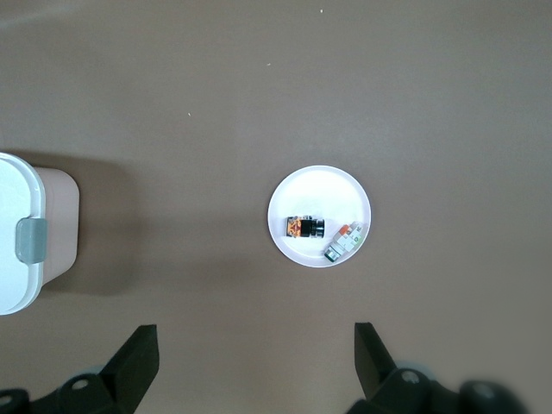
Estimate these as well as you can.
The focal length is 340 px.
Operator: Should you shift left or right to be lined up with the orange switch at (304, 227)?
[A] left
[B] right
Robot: B
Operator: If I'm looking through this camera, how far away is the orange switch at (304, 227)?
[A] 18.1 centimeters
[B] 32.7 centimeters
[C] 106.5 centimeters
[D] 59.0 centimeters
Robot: D
